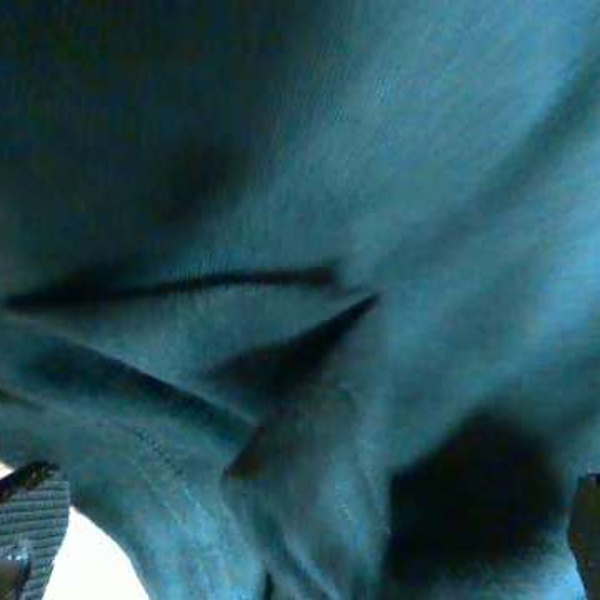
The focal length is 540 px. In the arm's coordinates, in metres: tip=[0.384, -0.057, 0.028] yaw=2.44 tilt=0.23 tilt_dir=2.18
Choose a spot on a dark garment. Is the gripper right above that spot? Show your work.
Dark garment: pixel (339, 265)
Going straight down, the gripper lands at: (286, 374)
Gap right in the picture ~ 0.012 m
Gap up in the picture ~ 0.026 m
Picture right, in the arm's axes = (cos(yaw), sin(yaw)) = (cos(2.44), sin(2.44)) = (-0.764, 0.645)
Picture up, in the arm's axes = (-sin(yaw), cos(yaw)) = (-0.645, -0.764)
Move = gap right * picture right + gap up * picture up = 0.012 * (-0.764, 0.645) + 0.026 * (-0.645, -0.764) = (-0.026, -0.012) m
Goal = tip + move = (0.384, -0.057) + (-0.026, -0.012) = (0.358, -0.069) m
Length of the move = sqrt((-0.026)**2 + (-0.012)**2) = 0.029 m
Lined up (within 0.02 m)? 0.029 >= 0.02, so no
